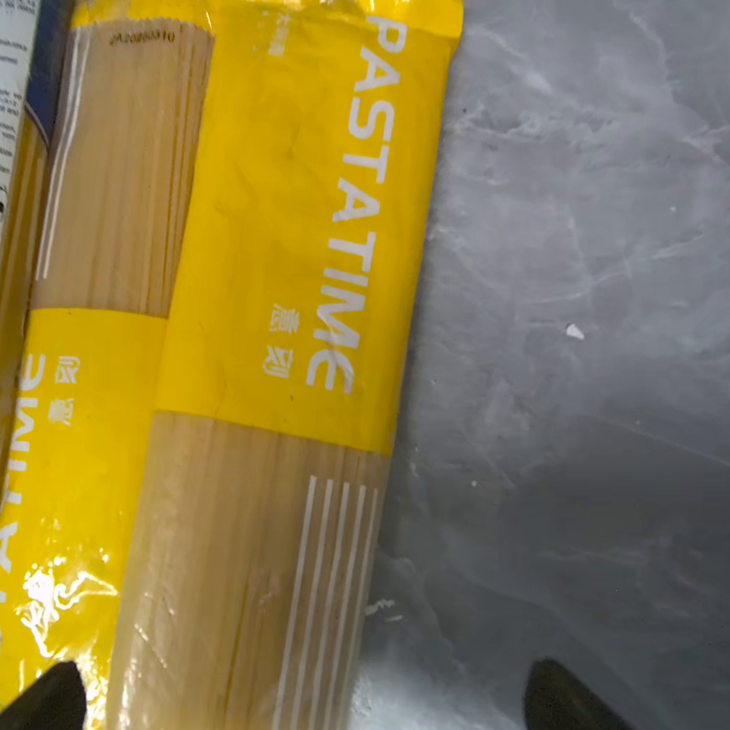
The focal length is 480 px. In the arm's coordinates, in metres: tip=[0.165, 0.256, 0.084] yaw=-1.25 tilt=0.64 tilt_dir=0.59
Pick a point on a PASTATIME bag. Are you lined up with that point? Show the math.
PASTATIME bag: pixel (297, 244)
Spot straight below the gripper: (329, 615)
Offset right in the picture ≈ -0.009 m
Offset up in the picture ≈ 0.112 m
Picture right, in the arm's axes = (cos(yaw), sin(yaw)) = (cos(-1.25), sin(-1.25)) = (0.315, -0.949)
Picture up, in the arm's axes = (-sin(yaw), cos(yaw)) = (0.949, 0.315)
Move = offset right × picture right + offset up × picture up = -0.009 × (0.315, -0.949) + 0.112 × (0.949, 0.315) = (0.103, 0.044) m
Goal = tip + move = (0.165, 0.256) + (0.103, 0.044) = (0.268, 0.300) m
Length of the move = √(0.103² + 0.044²) = 0.112 m
Lined up (within 0.02 m)? 0.112 ≥ 0.02, so no
